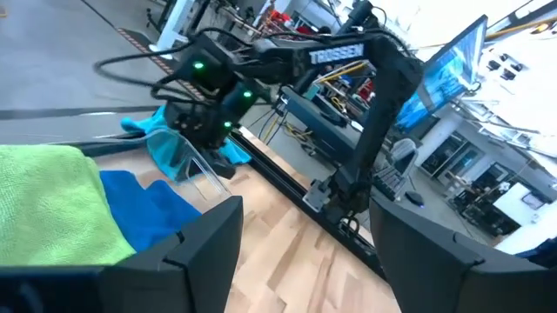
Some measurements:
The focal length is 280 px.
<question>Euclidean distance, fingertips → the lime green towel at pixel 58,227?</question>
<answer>22.7 centimetres</answer>
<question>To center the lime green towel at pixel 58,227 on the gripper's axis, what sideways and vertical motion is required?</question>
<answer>left by 19.1 centimetres, then down by 7.4 centimetres</answer>
